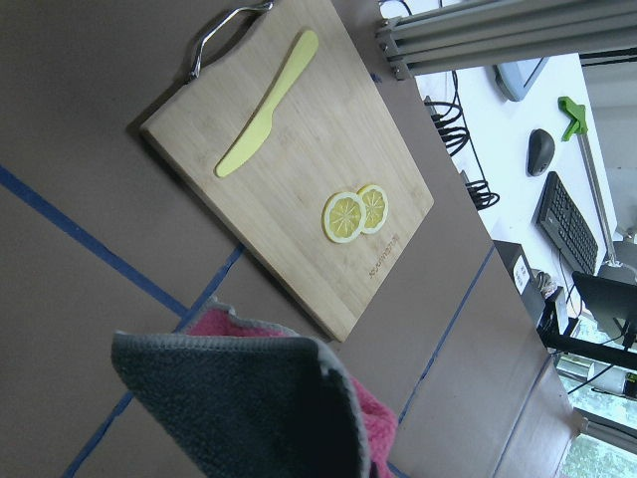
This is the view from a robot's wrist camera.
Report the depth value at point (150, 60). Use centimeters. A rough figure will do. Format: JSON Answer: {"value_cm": 37}
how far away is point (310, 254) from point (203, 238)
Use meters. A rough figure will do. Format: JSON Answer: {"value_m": 0.12}
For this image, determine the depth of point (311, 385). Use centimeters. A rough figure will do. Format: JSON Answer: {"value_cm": 14}
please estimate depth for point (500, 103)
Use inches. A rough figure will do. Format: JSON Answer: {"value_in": 36}
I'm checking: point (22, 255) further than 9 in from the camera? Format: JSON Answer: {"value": true}
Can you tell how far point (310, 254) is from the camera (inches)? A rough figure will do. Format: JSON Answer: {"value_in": 19}
